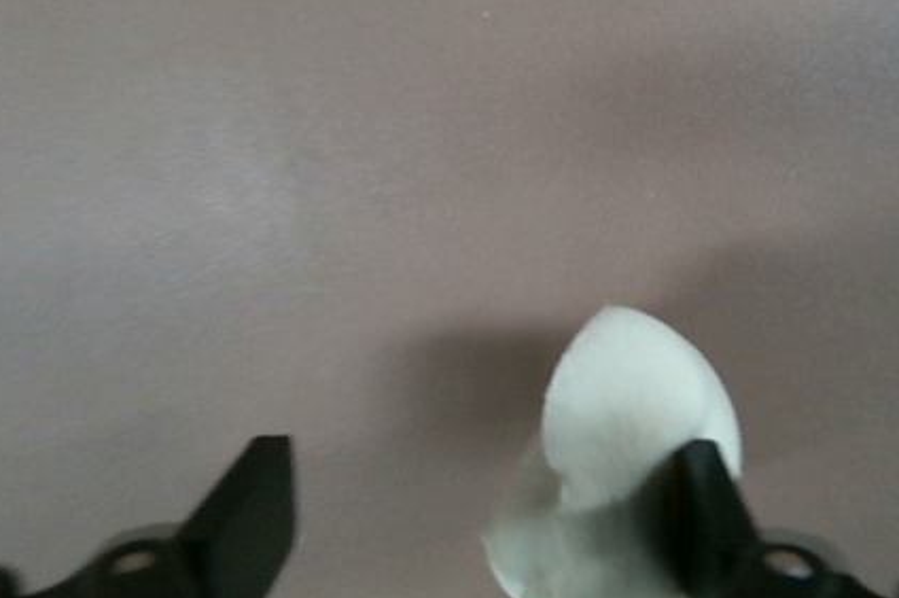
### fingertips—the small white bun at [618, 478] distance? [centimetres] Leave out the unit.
3.1

